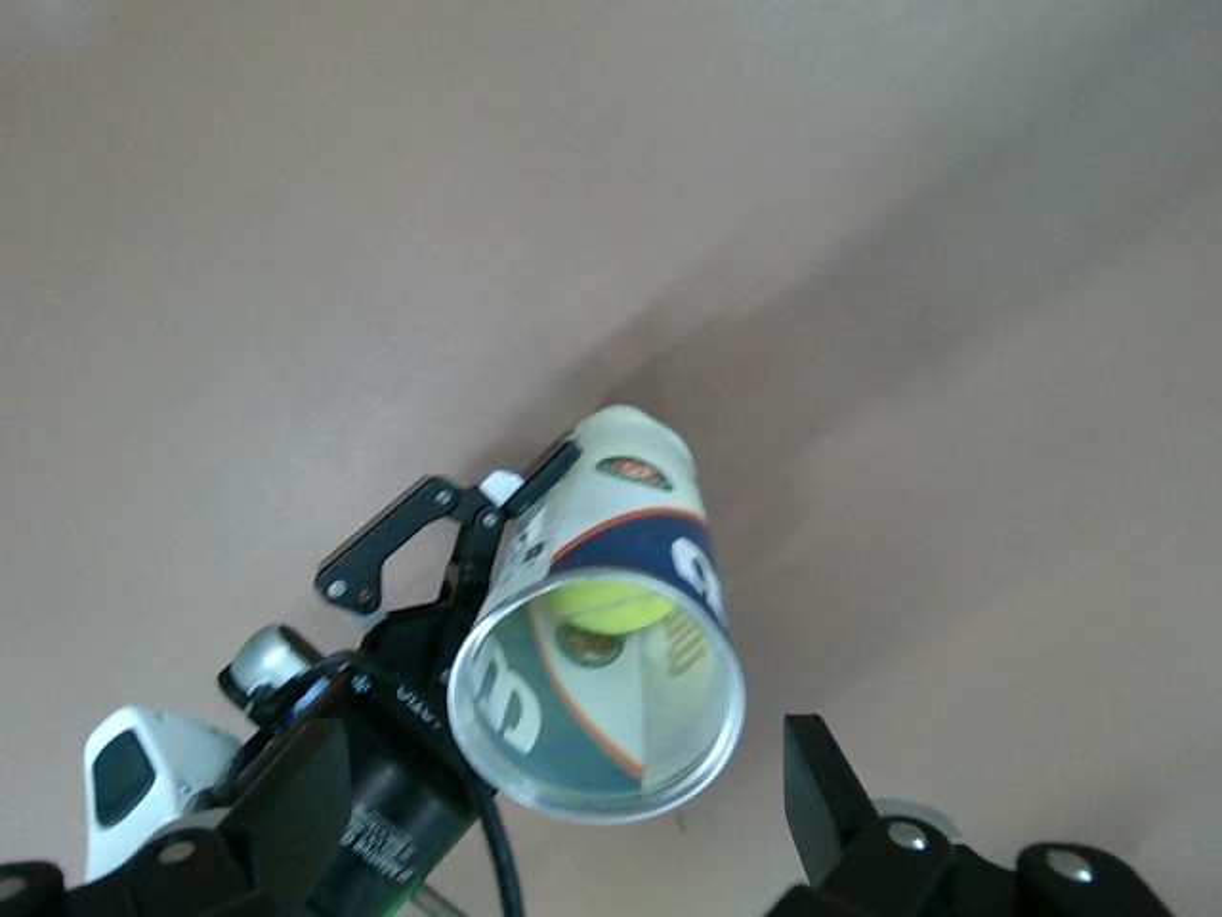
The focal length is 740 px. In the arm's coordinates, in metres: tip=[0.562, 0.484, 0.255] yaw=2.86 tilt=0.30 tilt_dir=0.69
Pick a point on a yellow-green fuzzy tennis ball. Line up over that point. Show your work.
Yellow-green fuzzy tennis ball: at (606, 604)
Spot straight below the gripper: (671, 406)
Gap right in the picture: about -0.004 m
Gap up in the picture: about -0.014 m
Picture right, in the arm's axes = (cos(yaw), sin(yaw)) = (cos(2.86), sin(2.86)) = (-0.961, 0.278)
Picture up, in the arm's axes = (-sin(yaw), cos(yaw)) = (-0.278, -0.961)
Move = gap right * picture right + gap up * picture up = -0.004 * (-0.961, 0.278) + (-0.014) * (-0.278, -0.961) = (0.008, 0.012) m
Target = tip + move = (0.562, 0.484) + (0.008, 0.012) = (0.570, 0.496) m
Distance to move = sqrt(0.008^2 + 0.012^2) = 0.014 m
Already lined up (within 0.02 m)? 0.014 < 0.02, so yes
